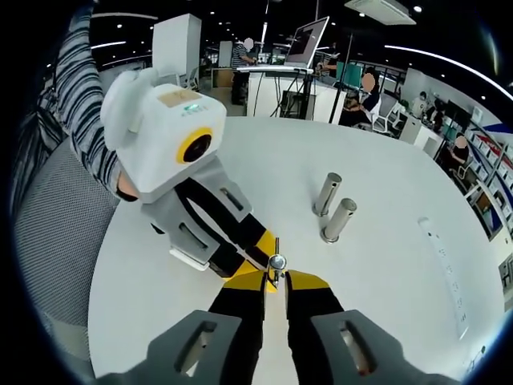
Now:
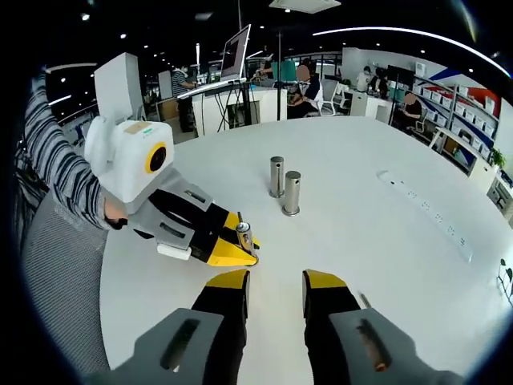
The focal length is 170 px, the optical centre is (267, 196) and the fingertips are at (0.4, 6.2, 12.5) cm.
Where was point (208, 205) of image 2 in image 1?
[245, 216]
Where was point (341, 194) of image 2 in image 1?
[382, 233]
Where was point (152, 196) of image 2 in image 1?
[180, 185]
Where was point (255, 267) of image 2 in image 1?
[274, 294]
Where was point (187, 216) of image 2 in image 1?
[216, 223]
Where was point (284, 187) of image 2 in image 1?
[332, 211]
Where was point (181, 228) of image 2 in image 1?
[204, 236]
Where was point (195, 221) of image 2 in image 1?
[223, 231]
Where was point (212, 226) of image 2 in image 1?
[242, 241]
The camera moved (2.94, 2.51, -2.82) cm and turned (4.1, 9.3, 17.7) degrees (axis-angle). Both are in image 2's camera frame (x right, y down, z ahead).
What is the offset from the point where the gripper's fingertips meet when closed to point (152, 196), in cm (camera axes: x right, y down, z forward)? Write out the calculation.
Same point in image 1: (180, 185)
Lens distortion: large, but it has little effect on this depth
With the camera's turn undone = (180, 185) rotated by (-4.1, -9.3, -17.7) degrees = (145, 231)
Shift in y = 231 - 196 = 35 px
Pixels from centre = 231 - 196 = 35 px
Depth = (focal length * move down - pixels from centre * move ahead) / shift = (170 * 2.51 - 35 * (-2.82)) / 35 = (426.7 - (-98.7)) / 35 = 525.4 / 35 = 15.0 cm
Right of the camera ~ -12.1 cm
Down from the camera ~ 0.0 cm
Offset = (right, down, depth) - fingertips = (-12.1, 0.0, 15.0) - (0.4, 6.2, 12.5) = (-12.5, -6.2, 2.5) cm
Would closing now pinch that exact spot? no
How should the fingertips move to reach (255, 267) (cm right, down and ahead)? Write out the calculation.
Same point in image 1: (274, 294)
Lens distortion: too large to triangulate
Depth ~ 18.3 cm
Right of the camera ~ -1.4 cm
Down from the camera ~ 8.2 cm
Offset = (right, down, depth) - fingertips = (-1.4, 8.2, 18.3) - (0.4, 6.2, 12.5) = (-1.8, 2.0, 5.8) cm
Would closing now pinch that exact spot? no
